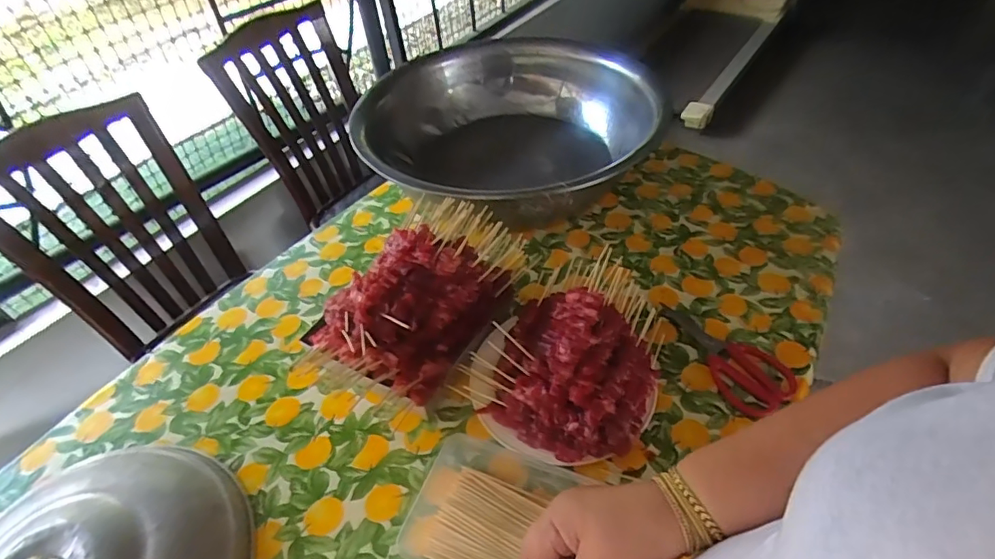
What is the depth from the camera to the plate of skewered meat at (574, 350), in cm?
71.7
